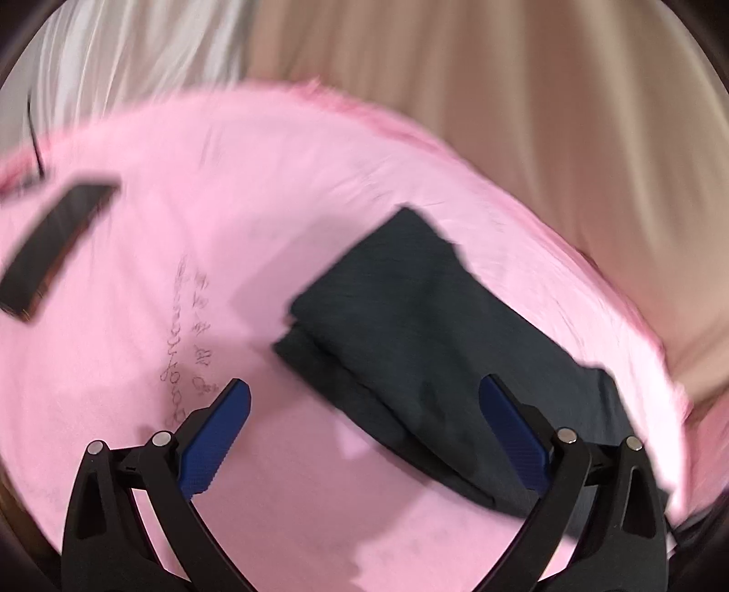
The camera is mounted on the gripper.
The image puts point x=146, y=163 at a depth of 224 mm.
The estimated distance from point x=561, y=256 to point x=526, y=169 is 183 mm.
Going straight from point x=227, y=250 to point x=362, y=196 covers 176 mm.
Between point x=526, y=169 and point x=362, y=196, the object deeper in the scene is point x=526, y=169.
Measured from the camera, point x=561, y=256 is 441 mm away.
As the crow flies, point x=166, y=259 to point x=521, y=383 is 303 mm.
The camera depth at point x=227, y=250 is 195 mm.
